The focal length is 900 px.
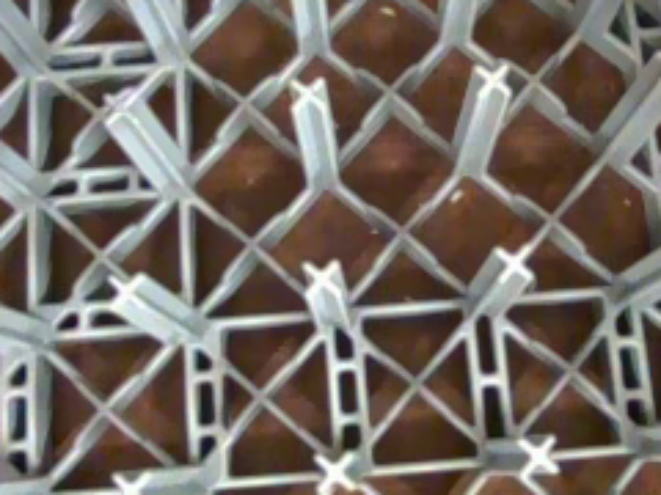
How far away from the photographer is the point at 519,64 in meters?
0.349

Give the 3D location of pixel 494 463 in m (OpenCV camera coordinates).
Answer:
(0.056, 0.074, 0.302)

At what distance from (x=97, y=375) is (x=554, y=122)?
19.3 centimetres

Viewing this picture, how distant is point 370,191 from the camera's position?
1.105 feet

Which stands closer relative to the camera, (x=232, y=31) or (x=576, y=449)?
(x=576, y=449)

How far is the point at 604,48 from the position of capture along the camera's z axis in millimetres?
341

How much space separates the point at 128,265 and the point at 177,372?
0.043m

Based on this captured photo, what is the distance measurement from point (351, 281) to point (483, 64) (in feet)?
0.324

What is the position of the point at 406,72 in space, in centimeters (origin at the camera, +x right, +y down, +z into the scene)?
(2.9, -6.6, 33.9)

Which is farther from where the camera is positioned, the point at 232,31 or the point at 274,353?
the point at 232,31

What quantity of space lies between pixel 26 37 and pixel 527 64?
0.188 meters

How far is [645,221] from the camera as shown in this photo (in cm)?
32.8

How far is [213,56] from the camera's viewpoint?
353 millimetres

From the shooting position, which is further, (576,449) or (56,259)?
(56,259)

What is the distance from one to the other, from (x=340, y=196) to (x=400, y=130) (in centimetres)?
3.6

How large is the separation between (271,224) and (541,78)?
0.117 meters

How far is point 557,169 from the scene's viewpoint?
334 millimetres

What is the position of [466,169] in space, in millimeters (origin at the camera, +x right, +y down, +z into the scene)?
(50, -28, 320)

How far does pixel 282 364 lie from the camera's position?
322mm

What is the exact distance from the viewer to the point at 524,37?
0.351 meters

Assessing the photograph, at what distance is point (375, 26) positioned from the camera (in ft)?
1.154
